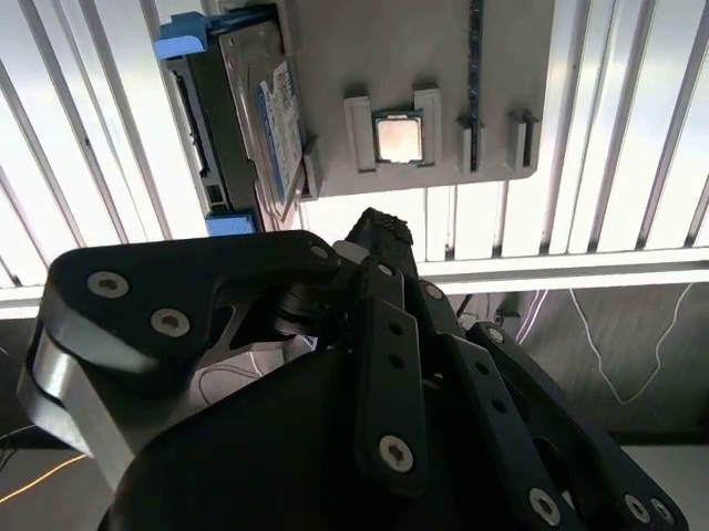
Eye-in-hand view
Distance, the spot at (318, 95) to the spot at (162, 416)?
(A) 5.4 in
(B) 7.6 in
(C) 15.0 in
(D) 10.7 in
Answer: D
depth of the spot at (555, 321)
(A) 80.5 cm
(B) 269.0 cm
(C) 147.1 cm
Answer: C
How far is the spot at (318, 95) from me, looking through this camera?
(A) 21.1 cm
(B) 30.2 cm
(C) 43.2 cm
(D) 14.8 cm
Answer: B
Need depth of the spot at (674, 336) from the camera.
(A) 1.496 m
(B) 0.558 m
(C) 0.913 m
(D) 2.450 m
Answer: A
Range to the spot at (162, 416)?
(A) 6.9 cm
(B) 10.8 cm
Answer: A
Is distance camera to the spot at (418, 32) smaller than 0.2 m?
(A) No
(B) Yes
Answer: A
